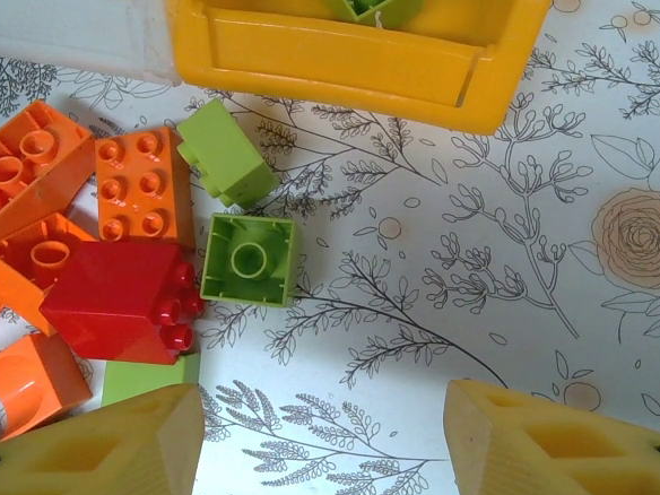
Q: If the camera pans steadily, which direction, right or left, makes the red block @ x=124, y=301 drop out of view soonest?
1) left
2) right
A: 2
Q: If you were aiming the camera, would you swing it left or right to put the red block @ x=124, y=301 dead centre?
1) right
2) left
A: 2
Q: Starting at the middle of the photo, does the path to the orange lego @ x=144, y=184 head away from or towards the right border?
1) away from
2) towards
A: 1
